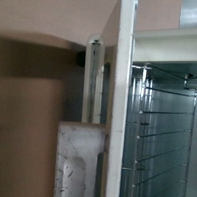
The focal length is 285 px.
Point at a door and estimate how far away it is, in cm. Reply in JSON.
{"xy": [119, 102], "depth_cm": 14.2}
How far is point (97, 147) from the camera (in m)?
0.162
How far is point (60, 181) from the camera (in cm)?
15.9
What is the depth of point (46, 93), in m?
0.296
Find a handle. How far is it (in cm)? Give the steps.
Pixel: (74, 167)
Endpoints: (55, 181), (95, 184)
Span in the image = √((95 − 55)² + (184 − 181)²) = 40 px
Real span ≈ 2.2 cm
Depth = focal length × real span / span in the image = 285 × 2.2 / 40 = 15.7 cm
